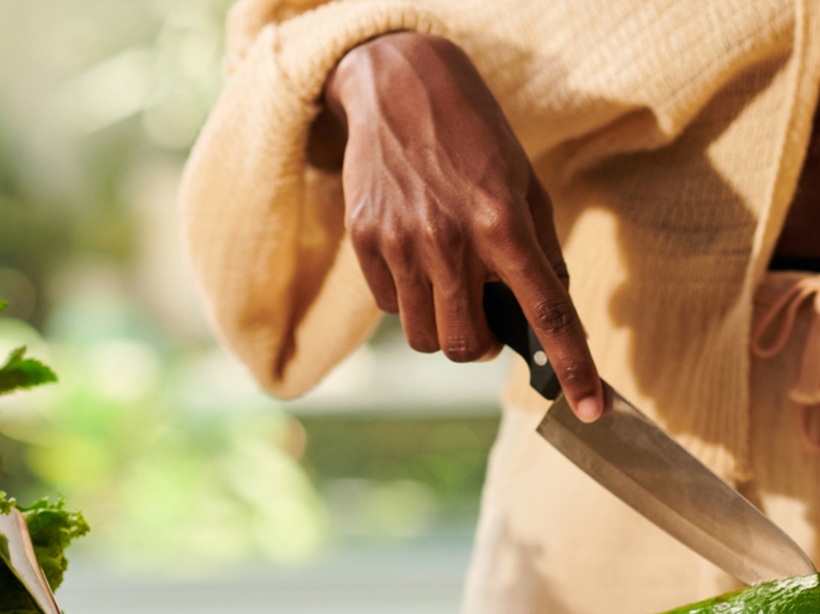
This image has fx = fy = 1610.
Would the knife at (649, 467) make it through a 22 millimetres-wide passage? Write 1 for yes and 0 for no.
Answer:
0
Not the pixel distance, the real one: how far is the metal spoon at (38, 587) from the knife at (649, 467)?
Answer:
29.4 centimetres
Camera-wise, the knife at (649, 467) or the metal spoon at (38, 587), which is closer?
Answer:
The metal spoon
